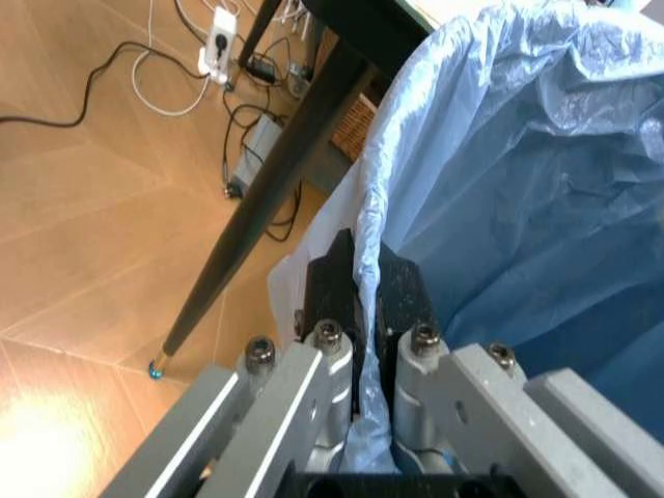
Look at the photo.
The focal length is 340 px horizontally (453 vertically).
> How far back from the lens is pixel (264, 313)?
Around 0.941 m.
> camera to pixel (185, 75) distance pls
Around 1.086 m.
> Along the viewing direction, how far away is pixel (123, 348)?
Around 0.733 m.
